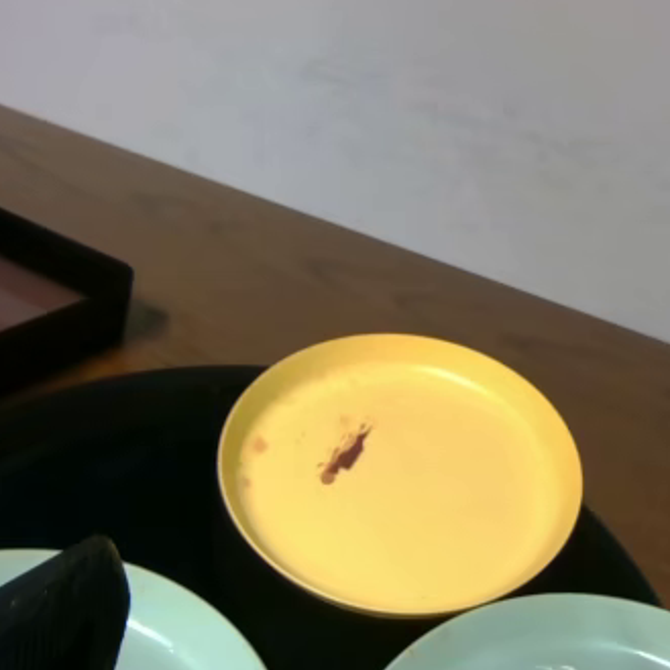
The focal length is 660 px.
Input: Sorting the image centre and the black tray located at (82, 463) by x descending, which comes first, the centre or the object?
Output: The centre
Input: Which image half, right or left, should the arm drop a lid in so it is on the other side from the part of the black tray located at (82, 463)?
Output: Right
